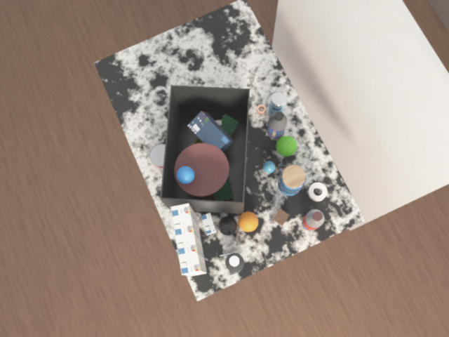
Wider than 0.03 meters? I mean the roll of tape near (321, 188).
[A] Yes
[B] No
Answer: A
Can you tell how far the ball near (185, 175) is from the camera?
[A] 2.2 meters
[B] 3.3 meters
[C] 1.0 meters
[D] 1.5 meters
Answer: D
